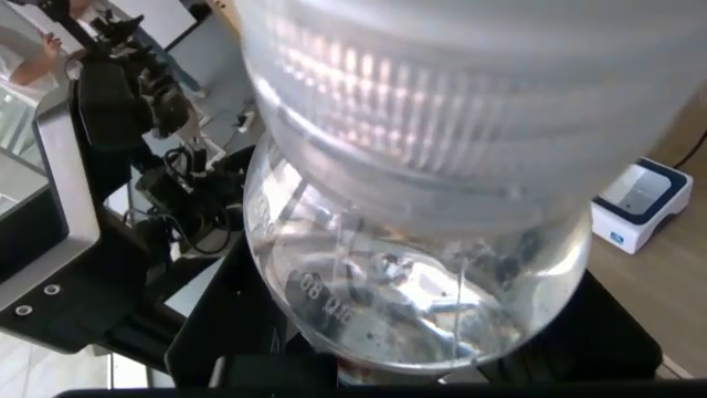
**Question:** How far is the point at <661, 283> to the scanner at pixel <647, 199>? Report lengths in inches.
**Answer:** 4.5 in

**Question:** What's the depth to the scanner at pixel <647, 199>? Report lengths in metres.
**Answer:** 0.481 m

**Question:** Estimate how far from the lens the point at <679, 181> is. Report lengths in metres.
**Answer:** 0.469 m

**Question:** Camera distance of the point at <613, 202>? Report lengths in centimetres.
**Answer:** 50.1 cm

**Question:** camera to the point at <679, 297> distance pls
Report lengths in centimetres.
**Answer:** 46.3 cm

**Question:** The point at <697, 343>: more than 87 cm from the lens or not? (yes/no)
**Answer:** no

